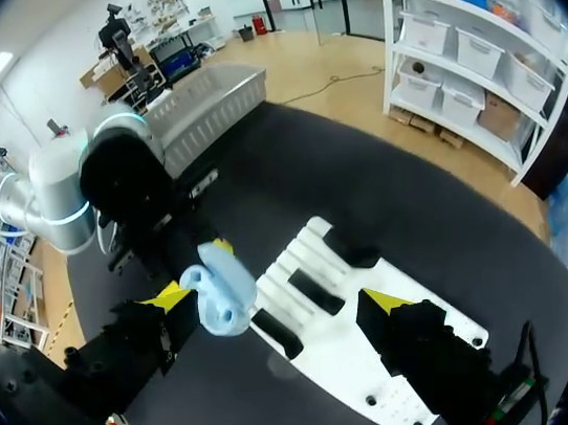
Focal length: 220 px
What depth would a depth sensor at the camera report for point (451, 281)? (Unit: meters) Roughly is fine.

0.21

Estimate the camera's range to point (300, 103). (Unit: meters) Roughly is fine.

1.68

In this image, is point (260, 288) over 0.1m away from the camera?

yes

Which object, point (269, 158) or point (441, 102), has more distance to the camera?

point (441, 102)

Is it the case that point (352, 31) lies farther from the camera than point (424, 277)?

yes

